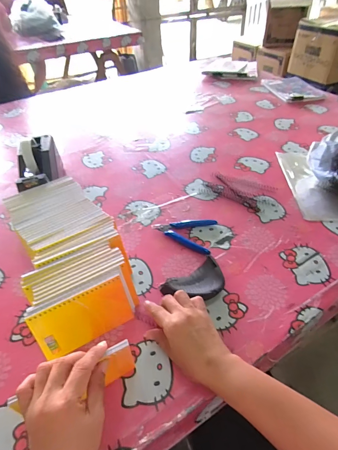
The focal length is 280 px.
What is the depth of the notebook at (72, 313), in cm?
39.6
